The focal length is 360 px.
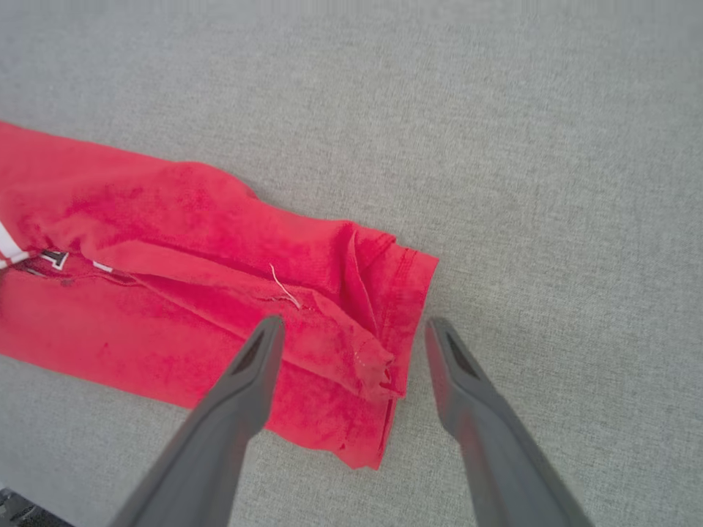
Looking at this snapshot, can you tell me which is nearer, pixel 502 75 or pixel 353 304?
pixel 353 304

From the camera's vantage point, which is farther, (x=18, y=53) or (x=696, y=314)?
(x=18, y=53)

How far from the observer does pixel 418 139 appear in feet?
0.757

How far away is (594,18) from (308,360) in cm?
31.0

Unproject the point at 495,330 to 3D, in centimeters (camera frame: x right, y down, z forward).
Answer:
(7.8, 3.7, 19.6)

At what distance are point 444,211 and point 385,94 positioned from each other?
94 millimetres

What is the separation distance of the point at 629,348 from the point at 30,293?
35.9 centimetres

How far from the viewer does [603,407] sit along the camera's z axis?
0.595 feet

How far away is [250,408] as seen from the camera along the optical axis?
7.9cm

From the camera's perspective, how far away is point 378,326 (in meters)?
0.174

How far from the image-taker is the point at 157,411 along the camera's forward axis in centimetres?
21.7

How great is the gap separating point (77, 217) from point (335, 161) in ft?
0.564

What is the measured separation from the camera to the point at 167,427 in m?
0.214

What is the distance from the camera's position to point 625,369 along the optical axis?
0.184m

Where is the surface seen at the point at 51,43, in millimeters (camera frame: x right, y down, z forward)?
(-279, -205, 318)

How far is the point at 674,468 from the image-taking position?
0.561 ft

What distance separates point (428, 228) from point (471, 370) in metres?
0.137

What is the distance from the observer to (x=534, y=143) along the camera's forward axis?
0.223 meters

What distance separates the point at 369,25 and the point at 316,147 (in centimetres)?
11.6

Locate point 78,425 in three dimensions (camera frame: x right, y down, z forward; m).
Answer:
(-0.176, 0.105, 0.226)

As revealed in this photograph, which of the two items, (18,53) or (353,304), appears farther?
(18,53)
